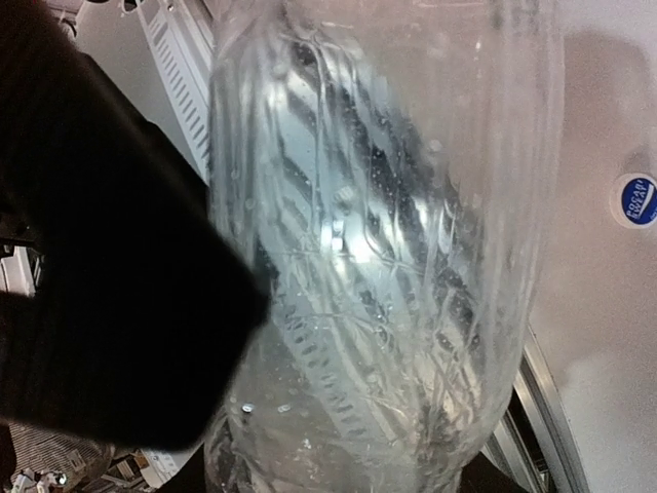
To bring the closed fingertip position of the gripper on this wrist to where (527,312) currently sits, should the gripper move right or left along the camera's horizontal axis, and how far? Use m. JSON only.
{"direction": "right", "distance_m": 0.116}

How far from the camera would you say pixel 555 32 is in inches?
5.86

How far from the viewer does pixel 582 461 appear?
167mm

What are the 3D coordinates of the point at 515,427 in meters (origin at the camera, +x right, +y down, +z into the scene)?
(0.129, 0.126, 0.196)

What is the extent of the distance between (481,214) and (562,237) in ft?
0.164

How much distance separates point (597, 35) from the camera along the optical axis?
0.136m

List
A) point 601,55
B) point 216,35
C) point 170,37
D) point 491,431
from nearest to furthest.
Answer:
point 601,55 < point 491,431 < point 216,35 < point 170,37

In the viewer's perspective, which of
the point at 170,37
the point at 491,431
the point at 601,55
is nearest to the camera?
the point at 601,55

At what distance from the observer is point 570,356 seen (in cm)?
17.1

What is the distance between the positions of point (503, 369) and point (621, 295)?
0.087 metres

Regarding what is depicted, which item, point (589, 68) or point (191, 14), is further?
point (191, 14)

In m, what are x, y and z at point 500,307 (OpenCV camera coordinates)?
(0.101, 0.037, 0.190)

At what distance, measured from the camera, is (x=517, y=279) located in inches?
7.24

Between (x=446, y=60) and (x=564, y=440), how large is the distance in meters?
0.258

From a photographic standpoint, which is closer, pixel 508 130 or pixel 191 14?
pixel 508 130

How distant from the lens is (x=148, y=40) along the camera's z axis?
323 mm

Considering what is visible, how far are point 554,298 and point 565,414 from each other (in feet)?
0.270

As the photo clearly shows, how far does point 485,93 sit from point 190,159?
0.251m

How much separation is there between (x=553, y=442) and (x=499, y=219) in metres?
0.163

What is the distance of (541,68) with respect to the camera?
6.20 inches

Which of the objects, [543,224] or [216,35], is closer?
[543,224]

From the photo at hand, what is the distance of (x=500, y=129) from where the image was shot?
174 millimetres

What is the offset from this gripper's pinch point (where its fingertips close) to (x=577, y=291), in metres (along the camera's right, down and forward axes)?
(0.141, -0.026, 0.073)

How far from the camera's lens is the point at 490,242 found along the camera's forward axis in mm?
187

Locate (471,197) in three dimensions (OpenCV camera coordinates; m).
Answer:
(0.080, -0.027, 0.186)

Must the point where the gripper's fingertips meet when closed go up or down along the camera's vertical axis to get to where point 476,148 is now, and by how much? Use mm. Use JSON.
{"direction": "up", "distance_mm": 107}

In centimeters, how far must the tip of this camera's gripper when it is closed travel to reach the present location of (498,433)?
17.4
